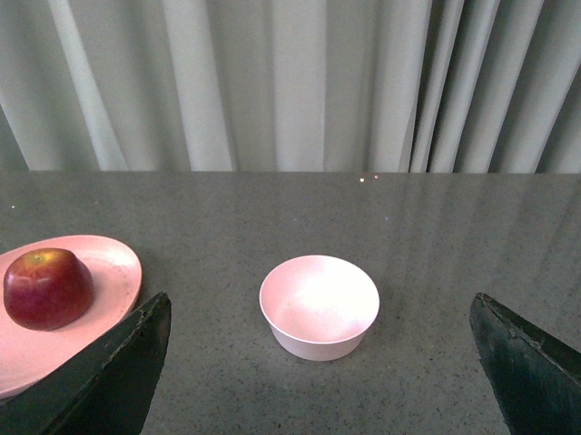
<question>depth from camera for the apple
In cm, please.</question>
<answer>36.9</answer>
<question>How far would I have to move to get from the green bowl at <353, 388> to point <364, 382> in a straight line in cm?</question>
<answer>not in this picture</answer>
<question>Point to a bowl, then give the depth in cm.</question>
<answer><320, 307>, 42.6 cm</answer>
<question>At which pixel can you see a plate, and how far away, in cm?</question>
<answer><113, 273>, 46.7 cm</answer>
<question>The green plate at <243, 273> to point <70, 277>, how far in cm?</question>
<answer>can't see any green plate</answer>
